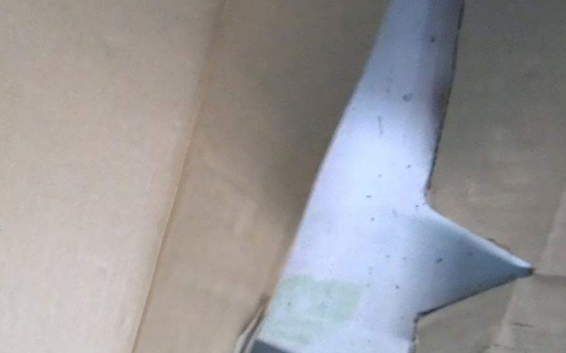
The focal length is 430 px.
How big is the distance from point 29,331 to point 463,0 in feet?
0.639

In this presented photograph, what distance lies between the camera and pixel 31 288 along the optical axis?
159 millimetres

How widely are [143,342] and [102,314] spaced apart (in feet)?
0.068

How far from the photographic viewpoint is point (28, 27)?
0.132 meters

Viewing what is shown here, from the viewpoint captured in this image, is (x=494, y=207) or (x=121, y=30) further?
(x=494, y=207)

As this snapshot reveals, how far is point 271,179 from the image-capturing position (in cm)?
15.7

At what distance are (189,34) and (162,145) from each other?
0.037 metres

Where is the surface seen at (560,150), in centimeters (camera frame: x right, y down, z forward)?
(8.2, -0.7, 16.6)

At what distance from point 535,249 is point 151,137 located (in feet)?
0.443

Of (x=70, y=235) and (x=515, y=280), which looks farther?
(x=515, y=280)

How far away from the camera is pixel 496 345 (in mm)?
186

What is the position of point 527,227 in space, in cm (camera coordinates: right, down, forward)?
(7.7, 1.6, 17.3)

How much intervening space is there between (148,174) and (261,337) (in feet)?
0.250

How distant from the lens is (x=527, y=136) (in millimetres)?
163

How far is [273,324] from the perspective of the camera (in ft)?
0.572

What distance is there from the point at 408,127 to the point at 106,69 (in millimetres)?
101

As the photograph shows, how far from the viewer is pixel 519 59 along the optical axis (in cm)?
15.5

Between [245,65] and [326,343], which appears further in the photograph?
[326,343]

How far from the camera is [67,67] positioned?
0.138 meters

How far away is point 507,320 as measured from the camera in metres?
0.183

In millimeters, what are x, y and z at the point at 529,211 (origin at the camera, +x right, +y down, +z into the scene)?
(76, 11, 171)
